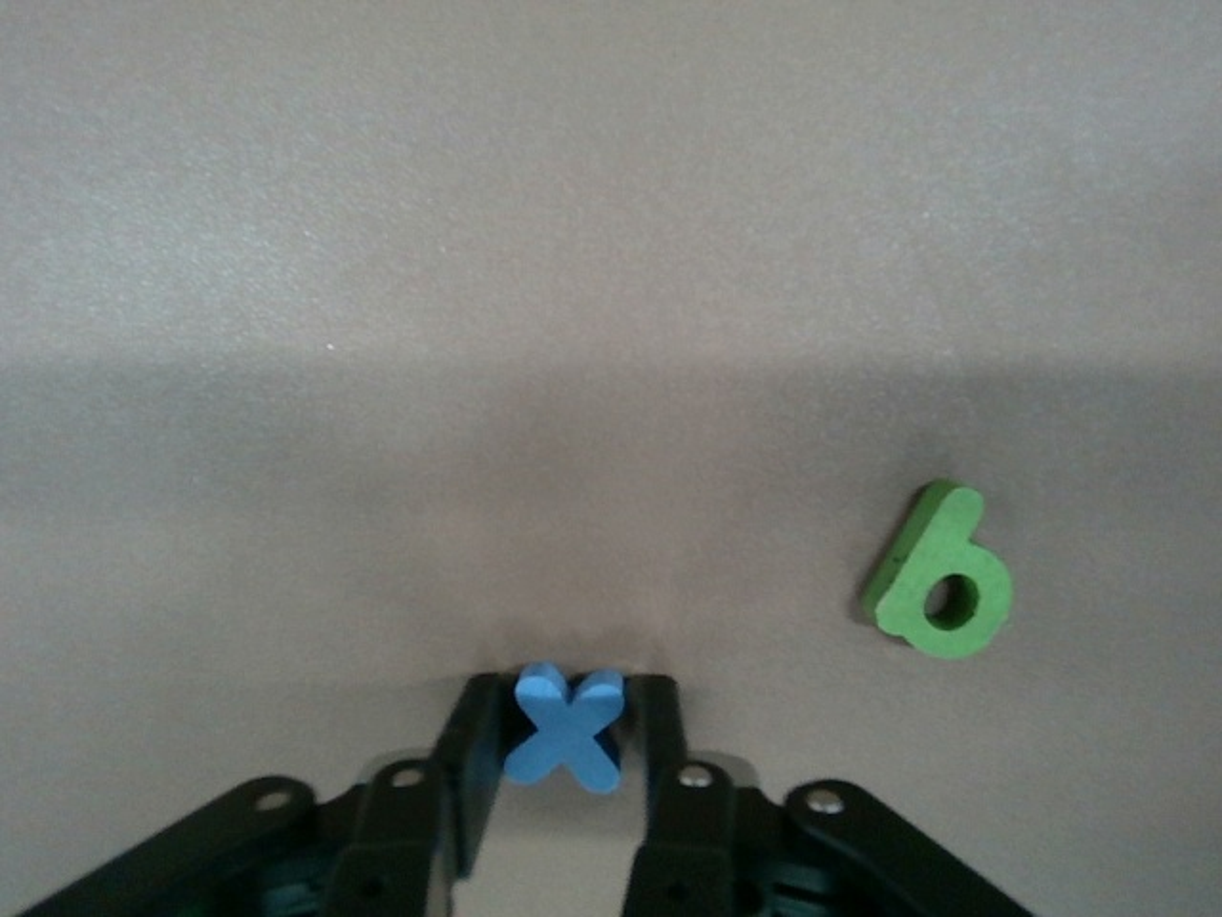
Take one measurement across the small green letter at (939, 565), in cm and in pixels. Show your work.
Physical size ≈ 2.5 cm
Opposite edges: (896, 541), (1010, 607)
Size in the image = √((1010 - 896)² + (607 - 541)²) = 132 px
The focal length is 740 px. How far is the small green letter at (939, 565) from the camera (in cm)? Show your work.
Depth = focal length · physical size / size in the image = 740 · 2.5 / 132 = 14.0 cm
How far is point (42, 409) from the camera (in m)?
0.146
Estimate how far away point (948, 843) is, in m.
0.161
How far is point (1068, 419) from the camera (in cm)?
14.5
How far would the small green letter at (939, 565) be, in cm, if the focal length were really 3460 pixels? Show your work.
Depth = focal length · physical size / size in the image = 3460 · 2.5 / 132 = 65.5 cm
